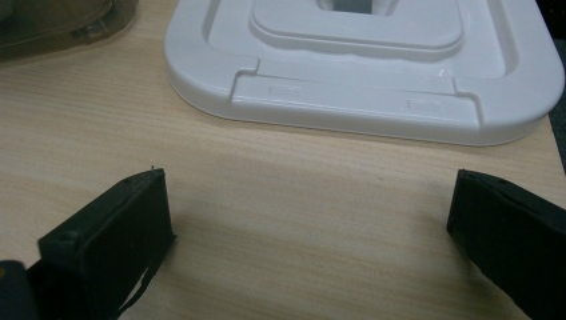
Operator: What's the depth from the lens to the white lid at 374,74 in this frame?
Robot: 12.1 cm.
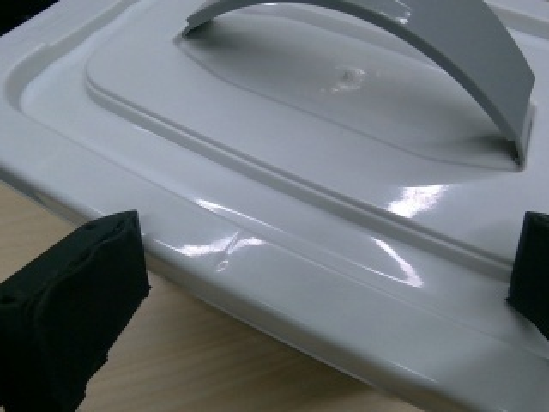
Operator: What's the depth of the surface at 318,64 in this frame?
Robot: 16.4 cm.
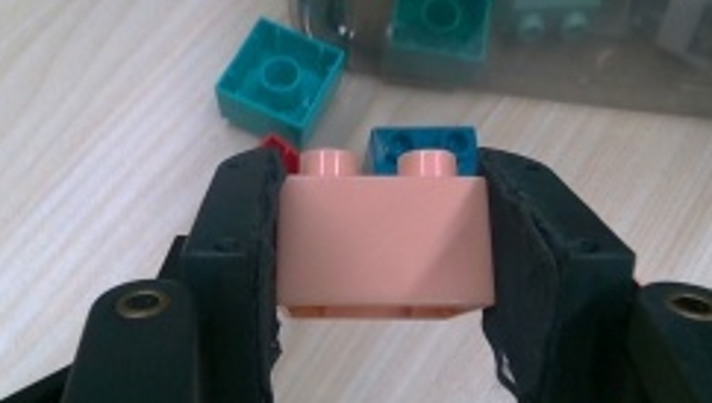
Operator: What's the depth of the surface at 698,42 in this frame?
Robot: 18.7 cm.
